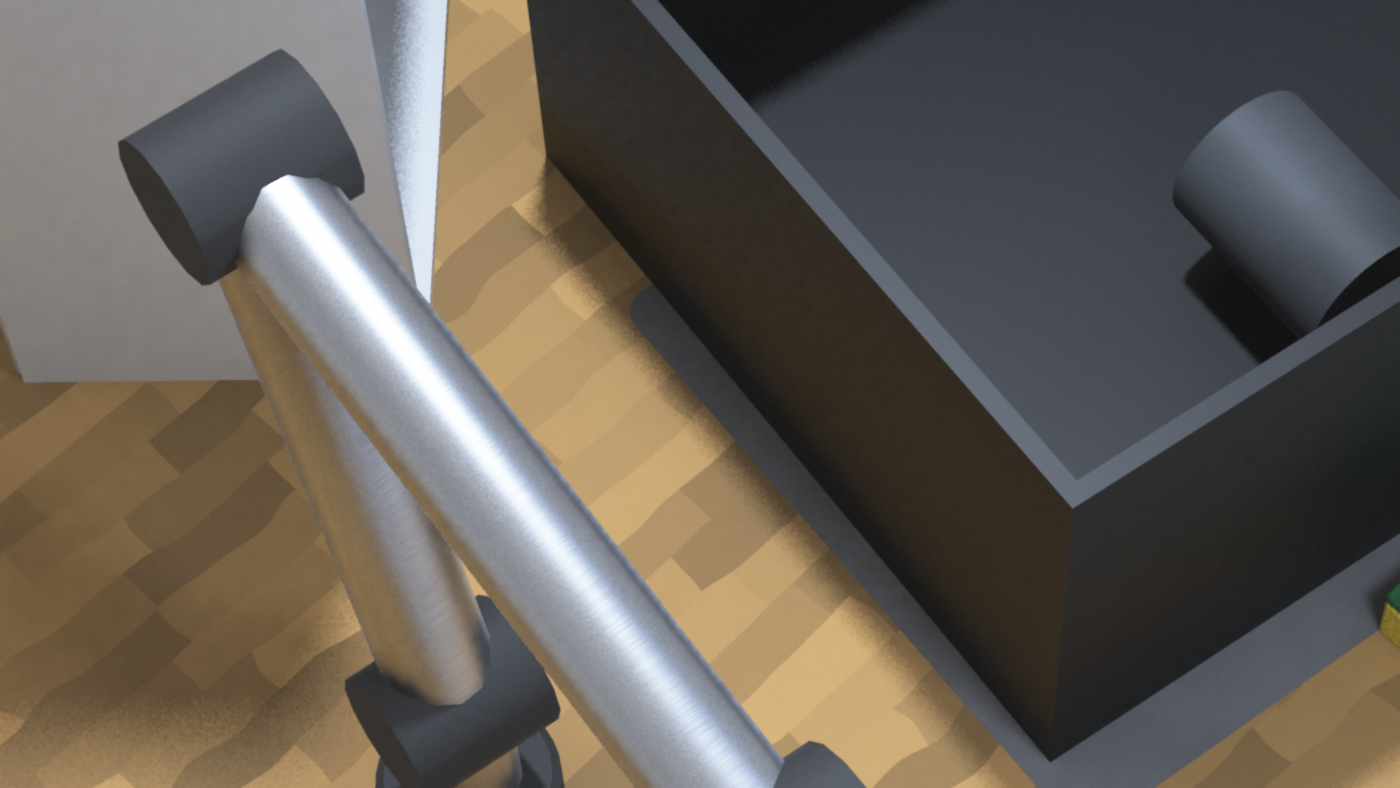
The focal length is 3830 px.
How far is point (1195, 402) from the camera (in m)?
1.756
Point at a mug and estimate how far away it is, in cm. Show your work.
Position in the image: (1291, 211)
Edges: (1234, 270), (1356, 156)
Size in pixels = √((1356 − 1234)² + (270 − 156)²) = 167 px
Physical size ≈ 7.4 cm
Distance = focal length × physical size ÷ size in pixels = 3830 × 7.4 ÷ 167 = 169.7 cm
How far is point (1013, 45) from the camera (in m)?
1.867
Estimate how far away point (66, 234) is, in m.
1.685
